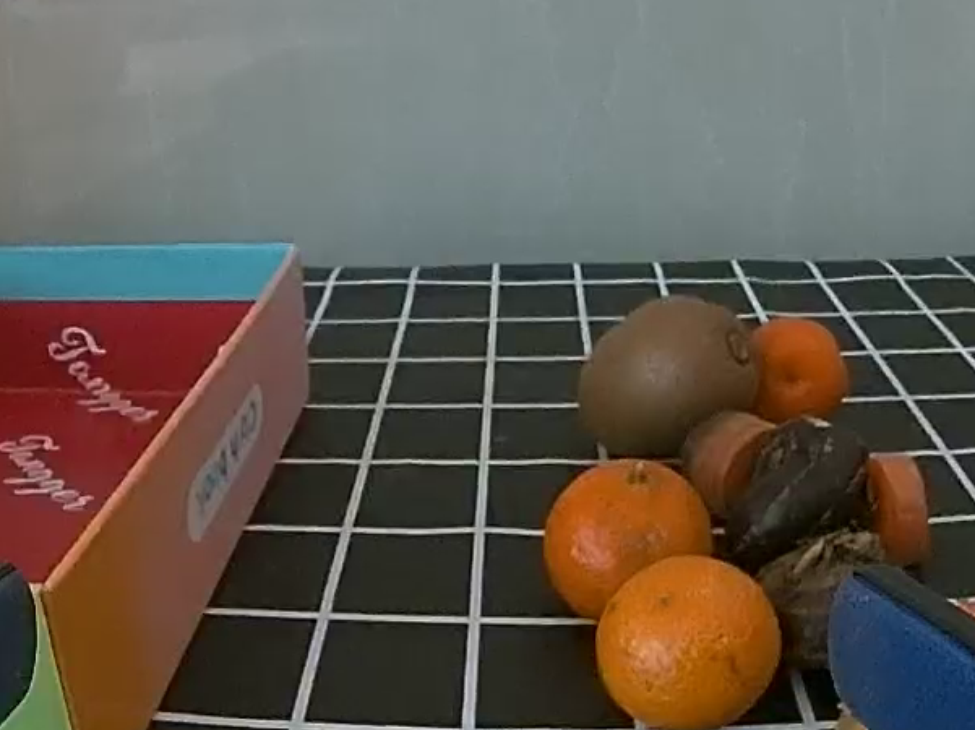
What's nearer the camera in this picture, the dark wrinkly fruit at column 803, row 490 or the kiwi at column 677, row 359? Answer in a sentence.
When the dark wrinkly fruit at column 803, row 490 and the kiwi at column 677, row 359 are compared by distance to the camera, the closer is the dark wrinkly fruit.
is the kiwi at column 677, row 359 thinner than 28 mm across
No
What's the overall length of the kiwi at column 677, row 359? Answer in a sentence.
The object referred to as the kiwi at column 677, row 359 is roughly 58 mm long.
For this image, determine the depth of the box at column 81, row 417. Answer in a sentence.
From the viewpoint of this photo, the box at column 81, row 417 is 429 mm away.
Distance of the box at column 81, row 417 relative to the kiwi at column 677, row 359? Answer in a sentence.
In the real scene, the kiwi at column 677, row 359 and the box at column 81, row 417 are separated by 214 mm, point to point.
